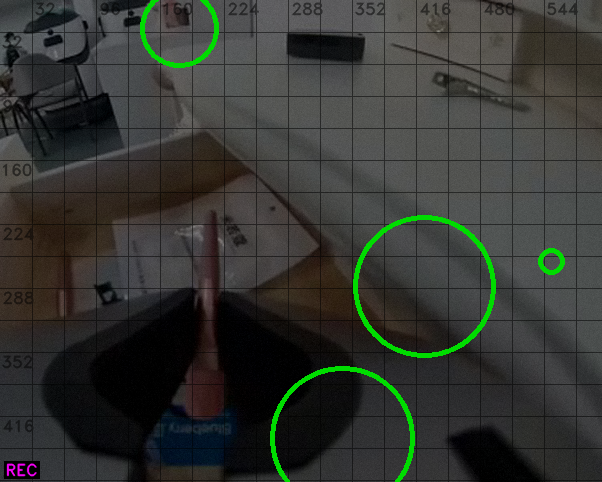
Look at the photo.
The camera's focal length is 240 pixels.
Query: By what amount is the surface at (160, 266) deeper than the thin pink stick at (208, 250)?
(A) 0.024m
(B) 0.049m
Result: (B)
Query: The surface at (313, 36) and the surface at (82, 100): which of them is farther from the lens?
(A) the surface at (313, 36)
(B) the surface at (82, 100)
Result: (B)
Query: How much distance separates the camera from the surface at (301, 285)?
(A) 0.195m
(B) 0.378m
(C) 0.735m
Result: (A)
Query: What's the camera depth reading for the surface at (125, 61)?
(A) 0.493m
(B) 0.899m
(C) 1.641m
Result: (A)
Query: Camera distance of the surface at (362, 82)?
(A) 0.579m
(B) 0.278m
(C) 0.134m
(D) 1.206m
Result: (C)
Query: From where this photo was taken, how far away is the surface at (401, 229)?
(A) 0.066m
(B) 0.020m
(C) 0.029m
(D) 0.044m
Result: (A)
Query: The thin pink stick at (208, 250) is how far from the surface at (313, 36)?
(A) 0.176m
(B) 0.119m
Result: (A)
